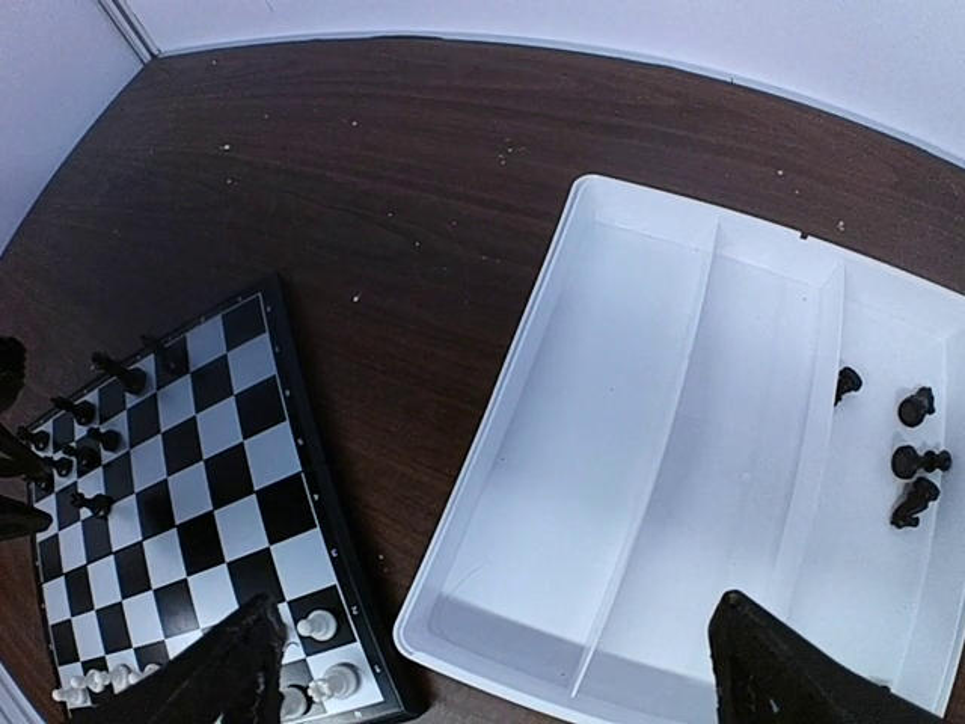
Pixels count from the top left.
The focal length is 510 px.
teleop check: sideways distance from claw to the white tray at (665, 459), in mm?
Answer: 88 millimeters right.
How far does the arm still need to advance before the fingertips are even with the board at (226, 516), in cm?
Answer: Approximately 13.5 centimeters.
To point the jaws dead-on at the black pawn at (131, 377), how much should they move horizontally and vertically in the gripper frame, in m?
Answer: It's 0.252 meters left and 0.045 meters down.
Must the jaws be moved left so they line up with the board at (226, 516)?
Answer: yep
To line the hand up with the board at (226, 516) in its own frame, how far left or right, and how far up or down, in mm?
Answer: It's 152 millimeters left and 98 millimeters down in the gripper's frame.
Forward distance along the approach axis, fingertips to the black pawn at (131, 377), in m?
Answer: 0.202 meters in the pointing direction.
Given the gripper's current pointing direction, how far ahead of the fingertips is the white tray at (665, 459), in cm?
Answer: I'd say 14.4 centimeters.
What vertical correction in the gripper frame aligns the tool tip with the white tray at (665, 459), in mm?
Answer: Shift 60 millimeters down.
